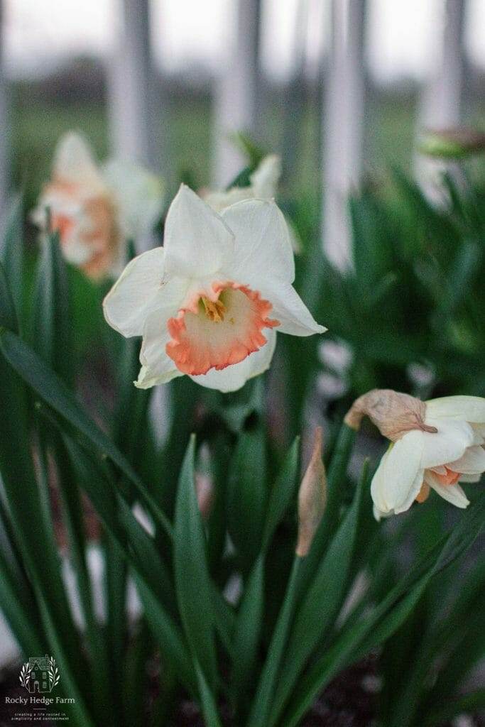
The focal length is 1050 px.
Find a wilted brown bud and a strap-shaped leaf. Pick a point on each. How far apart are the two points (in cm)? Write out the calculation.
Wilted brown bud: pixel (312, 496), depth: about 43.0 cm
Strap-shaped leaf: pixel (322, 599), depth: about 45.3 cm
Gap across the image: about 4.8 cm
Depth gap = 45.3 - 43.0 = 2.3 cm
Straight-line distance = sqrt(gap across the image^2 + depth gap^2) = sqrt(4.8^2 + 2.3^2) = 5.3 cm
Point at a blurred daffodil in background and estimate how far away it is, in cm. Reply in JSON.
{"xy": [97, 206], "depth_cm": 60.4}
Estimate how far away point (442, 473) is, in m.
0.404
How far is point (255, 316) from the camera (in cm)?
39.1
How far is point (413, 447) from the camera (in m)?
0.400
